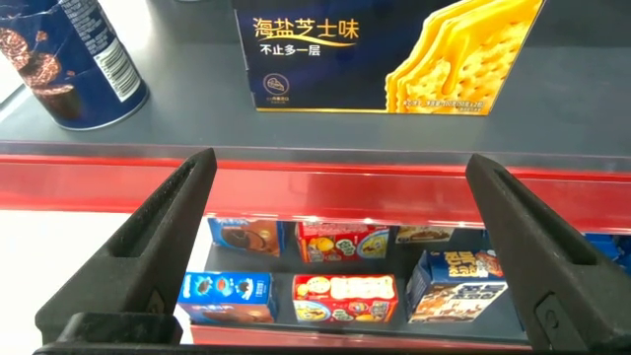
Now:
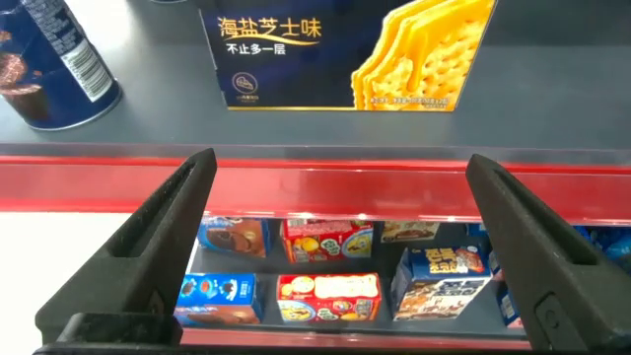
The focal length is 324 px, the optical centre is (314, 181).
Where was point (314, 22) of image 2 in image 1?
[351, 23]
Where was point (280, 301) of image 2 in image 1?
[296, 301]
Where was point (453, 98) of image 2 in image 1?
[488, 101]
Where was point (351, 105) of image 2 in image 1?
[383, 107]
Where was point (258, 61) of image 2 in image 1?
[292, 62]
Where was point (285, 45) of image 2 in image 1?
[320, 46]
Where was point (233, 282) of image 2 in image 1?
[248, 281]
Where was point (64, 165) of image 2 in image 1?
[94, 165]
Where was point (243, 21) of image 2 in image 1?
[279, 21]
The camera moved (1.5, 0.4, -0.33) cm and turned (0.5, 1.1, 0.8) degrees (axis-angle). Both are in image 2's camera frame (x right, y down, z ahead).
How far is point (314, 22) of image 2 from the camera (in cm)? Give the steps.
Same point in image 1: (351, 23)
Lens distortion: small
Corrected for the turn = (351, 23) rotated by (-0.5, -1.1, -0.8) degrees = (342, 26)
Parallax in x = 342 - 314 = 28 px
Pixels from centre = 342 - 314 = 28 px
Depth = (focal length * move right - pixels from centre * move ahead) / parallax = (324 * 1.5 - 28 * (-0.33)) / 28 = (486 - (-9.24)) / 28 = 495.24 / 28 = 17.7 cm
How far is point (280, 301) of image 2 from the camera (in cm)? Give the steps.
Same point in image 1: (296, 301)
Lens distortion: small
Corrected for the turn = (296, 301) rotated by (-0.5, -1.1, -0.8) degrees = (291, 305)
Parallax in x = 291 - 280 = 11 px
Pixels from centre = 291 - 314 = -23 px
Depth = (focal length * move right - pixels from centre * move ahead) / parallax = (324 * 1.5 - (-23) * (-0.33)) / 11 = (486 - 7.59) / 11 = 478.41 / 11 = 43.5 cm
